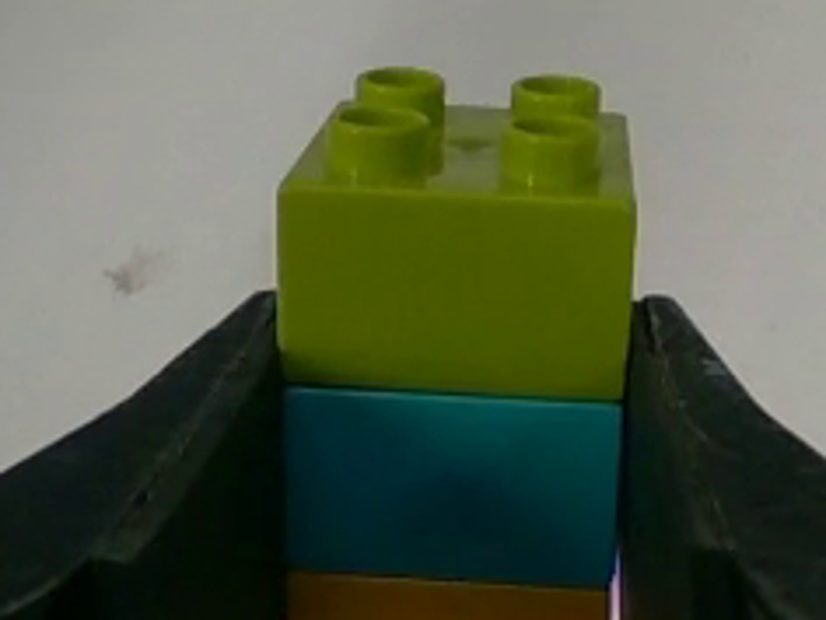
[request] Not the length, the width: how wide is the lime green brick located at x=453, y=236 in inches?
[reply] 1.2 inches.
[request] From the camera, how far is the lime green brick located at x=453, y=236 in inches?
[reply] 4.6 inches.
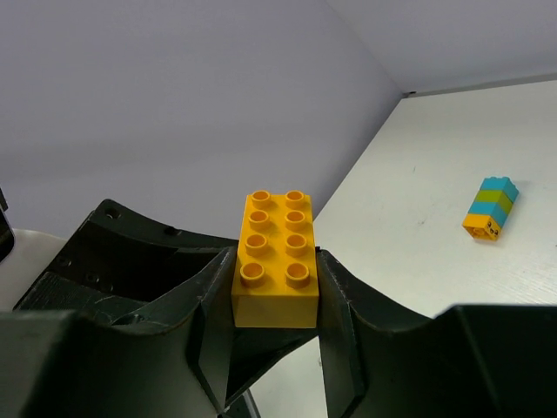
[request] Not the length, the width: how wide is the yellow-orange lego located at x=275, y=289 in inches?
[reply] 1.2 inches.
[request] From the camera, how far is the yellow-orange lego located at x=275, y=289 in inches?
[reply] 4.7 inches.
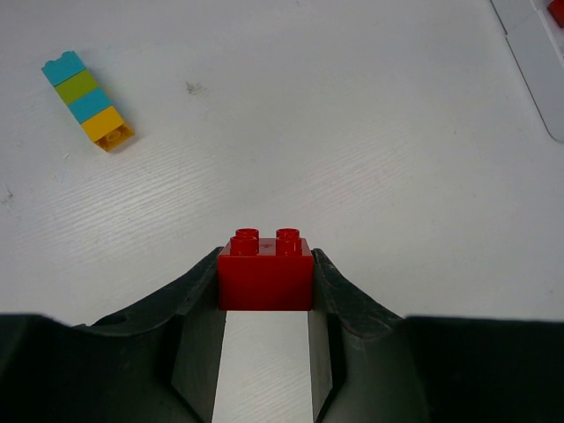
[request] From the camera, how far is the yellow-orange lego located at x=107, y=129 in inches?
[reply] 11.4 inches.
